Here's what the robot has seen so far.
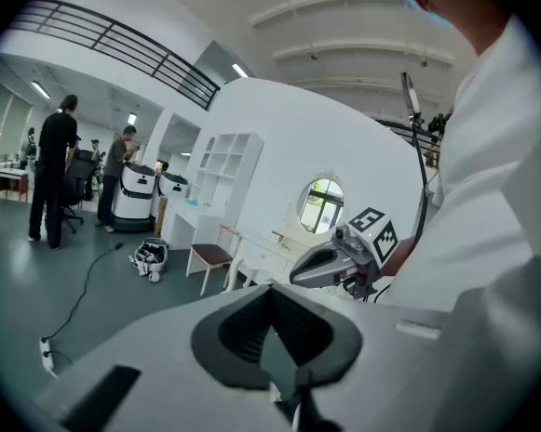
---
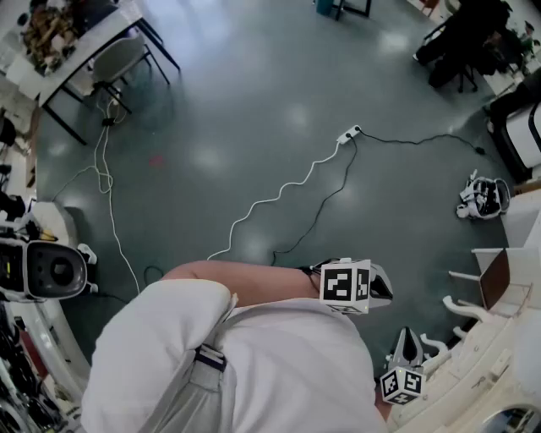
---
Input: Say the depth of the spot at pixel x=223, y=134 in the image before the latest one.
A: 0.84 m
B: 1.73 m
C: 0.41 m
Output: B: 1.73 m
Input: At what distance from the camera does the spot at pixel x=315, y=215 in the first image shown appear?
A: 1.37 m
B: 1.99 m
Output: A: 1.37 m
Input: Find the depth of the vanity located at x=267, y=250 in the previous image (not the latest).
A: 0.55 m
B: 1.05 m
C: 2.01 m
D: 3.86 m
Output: B: 1.05 m
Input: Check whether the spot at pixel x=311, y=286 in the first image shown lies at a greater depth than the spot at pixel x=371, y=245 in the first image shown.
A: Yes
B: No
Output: A: Yes
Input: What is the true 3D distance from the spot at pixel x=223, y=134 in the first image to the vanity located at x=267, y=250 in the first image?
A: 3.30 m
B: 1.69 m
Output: B: 1.69 m
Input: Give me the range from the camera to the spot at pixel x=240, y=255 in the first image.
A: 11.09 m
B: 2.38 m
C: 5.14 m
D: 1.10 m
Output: D: 1.10 m
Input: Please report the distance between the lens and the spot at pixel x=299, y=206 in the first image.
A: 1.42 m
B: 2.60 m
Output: A: 1.42 m
